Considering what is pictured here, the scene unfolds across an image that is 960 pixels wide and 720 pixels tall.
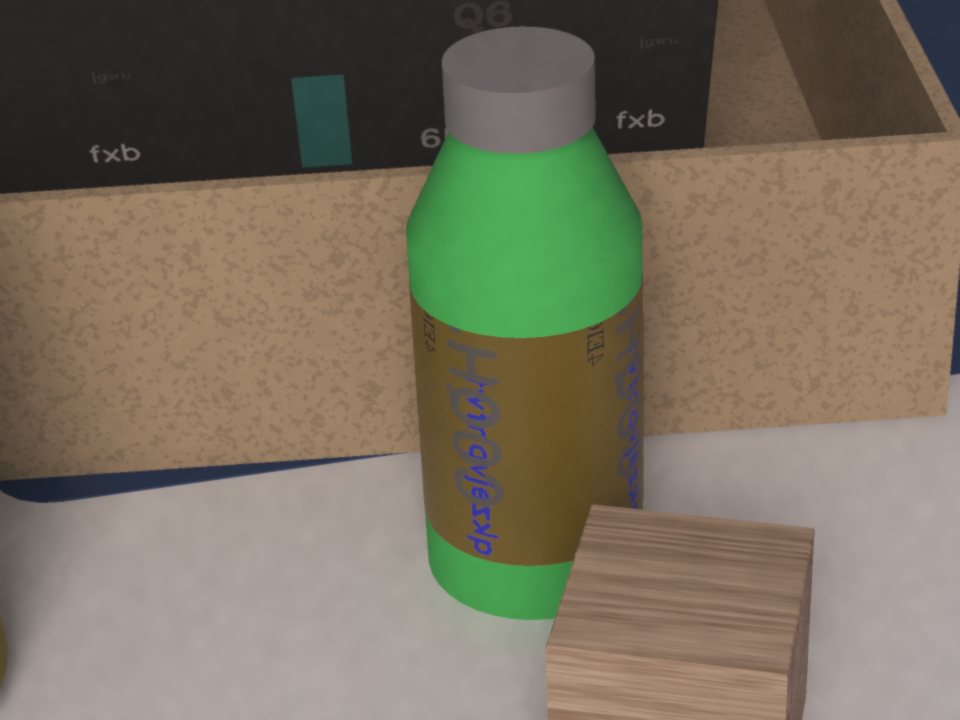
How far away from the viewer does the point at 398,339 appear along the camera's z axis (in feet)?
1.704

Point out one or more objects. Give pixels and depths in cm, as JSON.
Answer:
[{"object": "block", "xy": [682, 620], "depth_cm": 41.3}]

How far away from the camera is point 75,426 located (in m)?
0.527

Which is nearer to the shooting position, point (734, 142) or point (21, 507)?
point (21, 507)

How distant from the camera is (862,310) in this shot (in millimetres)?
523

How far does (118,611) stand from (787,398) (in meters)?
0.166

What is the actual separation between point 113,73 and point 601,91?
0.426 ft

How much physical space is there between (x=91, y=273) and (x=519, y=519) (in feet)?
0.379

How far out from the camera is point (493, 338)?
44.5cm

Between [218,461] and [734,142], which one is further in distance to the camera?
[734,142]

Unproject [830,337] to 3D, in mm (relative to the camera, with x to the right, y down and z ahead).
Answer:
(83, -5, 526)

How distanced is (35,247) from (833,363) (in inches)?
7.40

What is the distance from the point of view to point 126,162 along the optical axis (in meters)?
0.611

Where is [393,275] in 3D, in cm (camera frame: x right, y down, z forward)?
(-2.0, -1.9, 51.0)

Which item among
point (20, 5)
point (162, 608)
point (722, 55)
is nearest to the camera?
point (162, 608)

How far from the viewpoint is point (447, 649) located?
0.477 metres

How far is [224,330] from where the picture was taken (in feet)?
1.690

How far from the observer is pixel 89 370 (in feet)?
1.702
